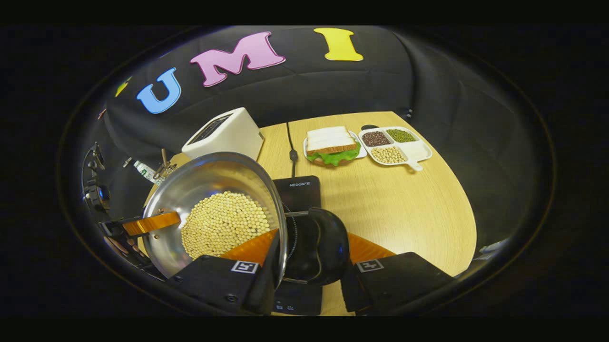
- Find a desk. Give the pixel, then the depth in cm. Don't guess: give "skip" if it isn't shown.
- (409, 208), 18.5 cm
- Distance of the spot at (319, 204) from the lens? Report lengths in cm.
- The spot at (319, 204) lies at roughly 19.6 cm from the camera.
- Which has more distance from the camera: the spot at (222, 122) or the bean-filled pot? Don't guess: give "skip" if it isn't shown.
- Comparing how far the bean-filled pot and the spot at (222, 122) are from the camera, the farther is the spot at (222, 122).
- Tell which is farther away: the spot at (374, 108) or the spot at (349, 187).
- Between the spot at (374, 108) and the spot at (349, 187), the object deeper in the scene is the spot at (374, 108).
